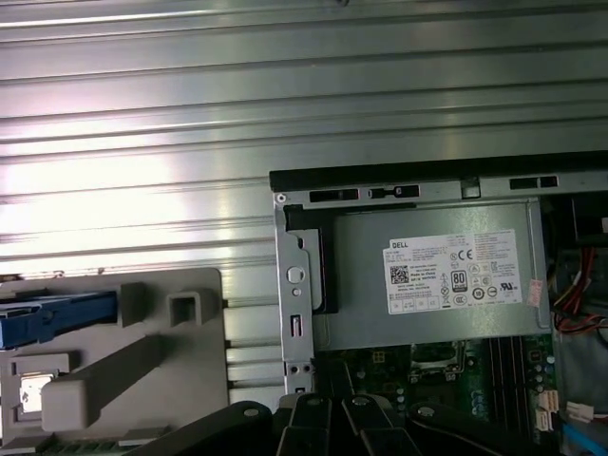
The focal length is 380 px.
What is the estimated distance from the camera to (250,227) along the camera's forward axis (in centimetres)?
37.1

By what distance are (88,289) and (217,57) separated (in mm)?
263

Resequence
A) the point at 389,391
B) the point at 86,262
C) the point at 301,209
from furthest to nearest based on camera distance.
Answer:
the point at 86,262
the point at 389,391
the point at 301,209

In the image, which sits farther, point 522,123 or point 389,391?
point 522,123

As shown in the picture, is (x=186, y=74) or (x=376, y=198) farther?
(x=186, y=74)

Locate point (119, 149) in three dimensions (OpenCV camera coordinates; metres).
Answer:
(-0.184, -0.086, 0.376)

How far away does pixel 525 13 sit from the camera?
14.89 inches

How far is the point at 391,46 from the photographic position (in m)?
0.377

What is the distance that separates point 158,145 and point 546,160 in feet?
1.085

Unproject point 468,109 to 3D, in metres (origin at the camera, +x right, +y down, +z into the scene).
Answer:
(0.167, -0.125, 0.374)

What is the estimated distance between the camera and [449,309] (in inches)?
8.40

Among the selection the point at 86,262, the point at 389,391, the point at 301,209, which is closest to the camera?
the point at 301,209

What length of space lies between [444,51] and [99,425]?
0.500 m

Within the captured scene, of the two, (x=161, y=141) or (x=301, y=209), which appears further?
(x=161, y=141)

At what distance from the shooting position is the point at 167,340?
14.27 inches

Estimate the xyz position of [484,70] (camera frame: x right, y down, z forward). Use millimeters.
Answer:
(184, -166, 376)

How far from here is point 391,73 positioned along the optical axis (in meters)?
0.376

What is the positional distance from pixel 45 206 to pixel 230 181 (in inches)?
7.42

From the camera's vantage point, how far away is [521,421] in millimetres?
347

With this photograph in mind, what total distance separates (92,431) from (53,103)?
1.075 ft

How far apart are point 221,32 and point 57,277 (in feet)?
0.968

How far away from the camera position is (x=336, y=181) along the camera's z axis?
8.11 inches

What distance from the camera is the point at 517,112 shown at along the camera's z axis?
1.226 ft
